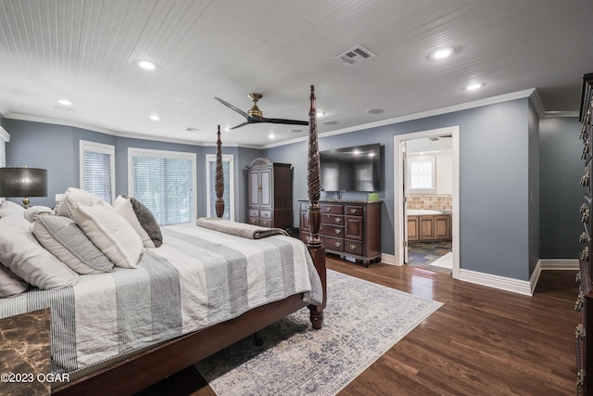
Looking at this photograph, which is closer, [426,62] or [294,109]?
[426,62]

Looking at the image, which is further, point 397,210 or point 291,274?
point 397,210

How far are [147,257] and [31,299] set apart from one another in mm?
645

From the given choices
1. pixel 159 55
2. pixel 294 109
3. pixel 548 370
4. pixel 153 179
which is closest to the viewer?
pixel 548 370

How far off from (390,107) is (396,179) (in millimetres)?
1184

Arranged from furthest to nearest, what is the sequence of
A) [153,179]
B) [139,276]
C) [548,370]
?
[153,179] → [548,370] → [139,276]

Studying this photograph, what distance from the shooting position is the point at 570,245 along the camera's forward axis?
4.00 m

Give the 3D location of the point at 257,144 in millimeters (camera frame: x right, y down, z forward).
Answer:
(-1033, -1410, 6727)

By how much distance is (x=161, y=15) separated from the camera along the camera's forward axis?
172 centimetres

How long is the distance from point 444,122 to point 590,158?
240 centimetres

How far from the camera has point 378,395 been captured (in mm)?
1590

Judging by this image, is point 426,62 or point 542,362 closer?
point 542,362

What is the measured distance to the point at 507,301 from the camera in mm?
2873

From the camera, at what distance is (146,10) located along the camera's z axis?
1.67 meters

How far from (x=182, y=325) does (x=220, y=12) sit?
1972mm

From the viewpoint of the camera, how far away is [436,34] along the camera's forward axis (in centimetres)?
194

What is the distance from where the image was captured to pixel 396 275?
3.73 meters

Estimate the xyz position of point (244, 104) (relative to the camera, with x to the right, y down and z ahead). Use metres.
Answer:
(-0.72, -1.29, 3.53)

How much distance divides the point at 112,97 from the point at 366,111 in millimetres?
3465

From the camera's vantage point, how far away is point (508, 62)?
234 centimetres

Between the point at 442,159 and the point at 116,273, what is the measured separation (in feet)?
23.5

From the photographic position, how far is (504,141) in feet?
10.5

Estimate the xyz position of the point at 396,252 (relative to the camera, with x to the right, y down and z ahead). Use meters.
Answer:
(1.64, 0.90, 4.23)
